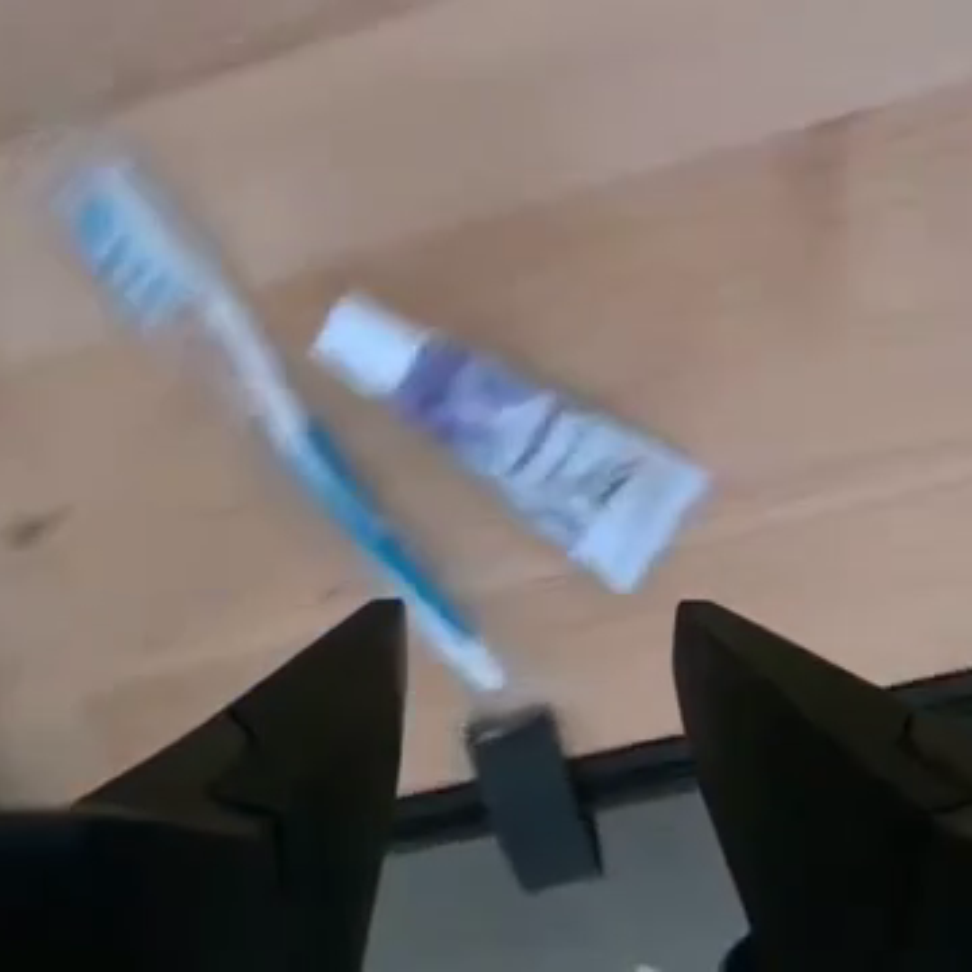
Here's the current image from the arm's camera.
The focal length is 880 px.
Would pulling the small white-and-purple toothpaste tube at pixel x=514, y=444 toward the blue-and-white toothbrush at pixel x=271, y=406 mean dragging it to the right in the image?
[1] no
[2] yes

1

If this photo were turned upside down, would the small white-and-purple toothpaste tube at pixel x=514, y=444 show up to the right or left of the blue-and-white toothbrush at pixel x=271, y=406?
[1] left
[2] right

1

